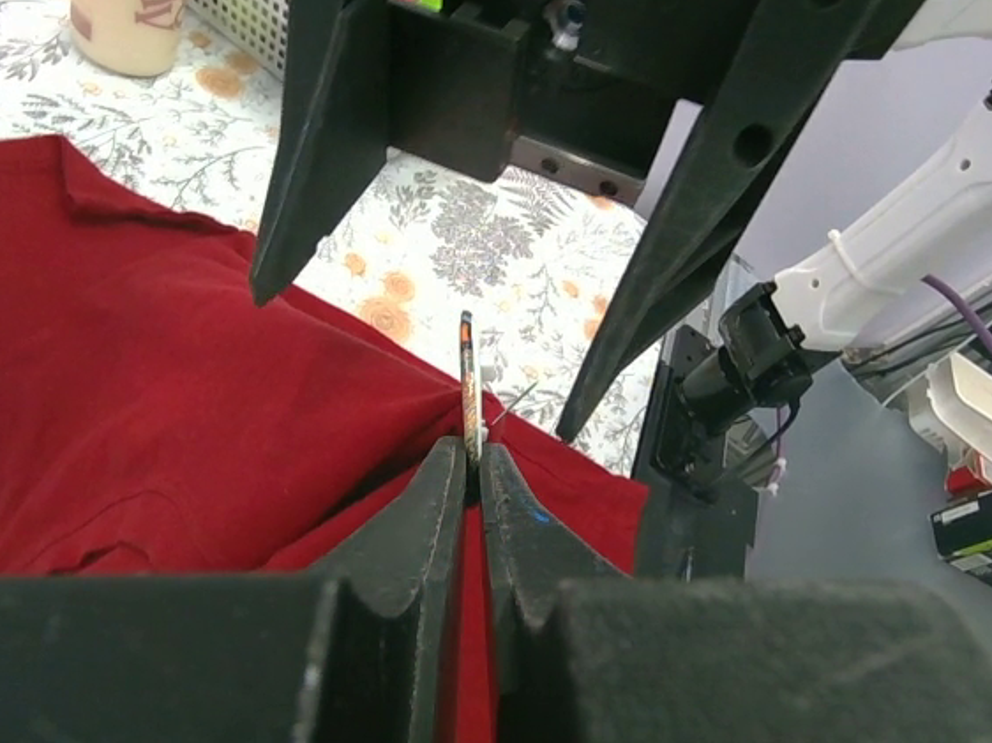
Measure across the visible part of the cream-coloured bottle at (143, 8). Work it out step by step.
Physical size ≈ 7.8 cm
Opposite edges: (71, 8), (182, 8)
Apparent size = 182 − 71 = 111 px
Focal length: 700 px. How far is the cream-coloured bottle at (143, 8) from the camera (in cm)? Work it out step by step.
Depth = focal length × physical size / apparent size = 700 × 7.8 / 111 = 49.2 cm
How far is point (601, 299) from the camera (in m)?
0.684
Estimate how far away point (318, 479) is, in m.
0.388
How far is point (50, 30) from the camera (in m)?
0.532
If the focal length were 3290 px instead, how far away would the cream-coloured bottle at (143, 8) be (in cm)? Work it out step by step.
Depth = focal length × physical size / apparent size = 3290 × 7.8 / 111 = 231.2 cm
